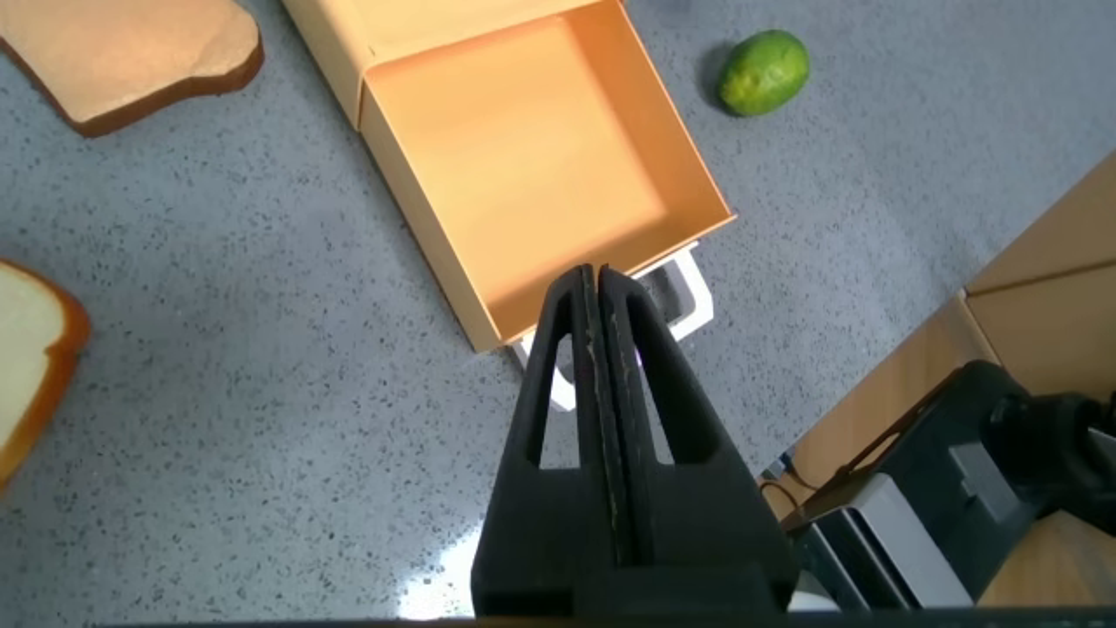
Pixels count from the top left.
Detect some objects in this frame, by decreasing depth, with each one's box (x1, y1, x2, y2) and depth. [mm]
- green lime: [718, 30, 809, 115], 449 mm
- open cardboard box: [288, 0, 734, 351], 407 mm
- white plastic object: [513, 242, 713, 412], 401 mm
- bread slice: [0, 0, 263, 136], 304 mm

